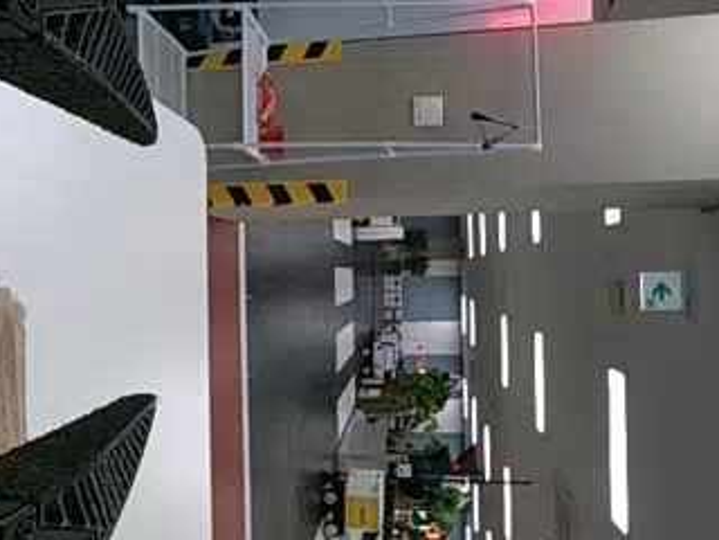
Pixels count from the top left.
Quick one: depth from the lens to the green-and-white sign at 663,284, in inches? 111.9 inches.
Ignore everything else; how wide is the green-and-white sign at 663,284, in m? 0.241 meters.
